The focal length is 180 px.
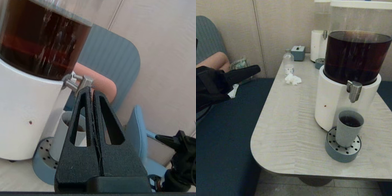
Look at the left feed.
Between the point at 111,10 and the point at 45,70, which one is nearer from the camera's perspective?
the point at 45,70

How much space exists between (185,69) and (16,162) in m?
1.171

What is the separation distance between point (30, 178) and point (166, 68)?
3.678 ft

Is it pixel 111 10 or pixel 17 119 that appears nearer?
pixel 17 119

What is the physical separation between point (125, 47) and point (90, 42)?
0.832 ft

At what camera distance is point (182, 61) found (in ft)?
4.017

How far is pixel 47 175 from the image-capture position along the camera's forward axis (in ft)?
1.345

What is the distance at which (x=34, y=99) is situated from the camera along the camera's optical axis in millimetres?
350

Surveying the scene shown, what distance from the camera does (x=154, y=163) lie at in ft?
4.768

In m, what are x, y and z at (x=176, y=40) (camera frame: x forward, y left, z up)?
(1.193, -0.485, 0.365)

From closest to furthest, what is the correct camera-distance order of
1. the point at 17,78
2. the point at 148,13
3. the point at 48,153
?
the point at 17,78, the point at 48,153, the point at 148,13

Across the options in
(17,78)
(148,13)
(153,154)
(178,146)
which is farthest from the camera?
(153,154)

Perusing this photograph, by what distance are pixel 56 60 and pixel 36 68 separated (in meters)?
0.044

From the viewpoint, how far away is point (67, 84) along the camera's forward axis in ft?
1.282

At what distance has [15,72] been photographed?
322 millimetres

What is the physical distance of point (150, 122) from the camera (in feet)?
4.605

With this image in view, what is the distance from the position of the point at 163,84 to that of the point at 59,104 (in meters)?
1.041

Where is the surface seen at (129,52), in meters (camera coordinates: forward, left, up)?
(1.271, -0.212, 0.312)

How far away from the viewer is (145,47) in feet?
4.080

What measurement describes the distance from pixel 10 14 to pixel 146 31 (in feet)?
3.461

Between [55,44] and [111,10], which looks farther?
[111,10]

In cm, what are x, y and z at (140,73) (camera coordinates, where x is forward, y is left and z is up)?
(130.5, -29.1, 17.2)

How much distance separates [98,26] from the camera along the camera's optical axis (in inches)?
50.17
